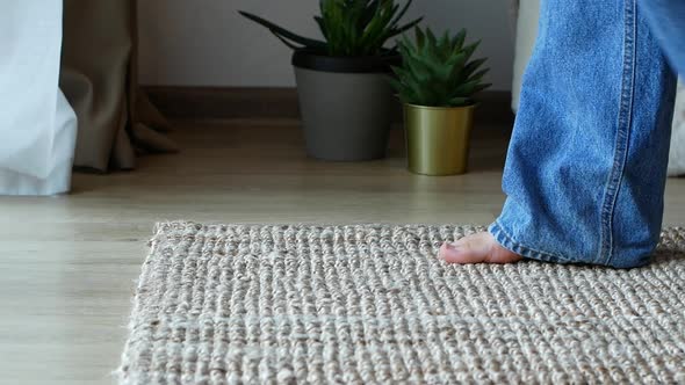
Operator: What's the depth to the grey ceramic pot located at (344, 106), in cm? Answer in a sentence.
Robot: The estimated depth of the grey ceramic pot located at (344, 106) from the camera is 254.0 cm.
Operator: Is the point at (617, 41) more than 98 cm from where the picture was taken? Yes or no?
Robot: Yes
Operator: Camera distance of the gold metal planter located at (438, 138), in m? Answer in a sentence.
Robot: The gold metal planter located at (438, 138) lies at roughly 2.456 m from the camera.
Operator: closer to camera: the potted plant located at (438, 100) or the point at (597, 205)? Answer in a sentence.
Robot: Of the potted plant located at (438, 100) and the point at (597, 205), the camera is closer to the point at (597, 205).
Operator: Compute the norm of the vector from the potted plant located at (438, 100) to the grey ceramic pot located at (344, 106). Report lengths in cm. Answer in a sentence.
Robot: The vector from the potted plant located at (438, 100) to the grey ceramic pot located at (344, 106) has a length of 16.7 cm.
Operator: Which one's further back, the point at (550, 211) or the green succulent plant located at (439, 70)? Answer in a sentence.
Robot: Of the point at (550, 211) and the green succulent plant located at (439, 70), the one farther from the camera is the green succulent plant located at (439, 70).
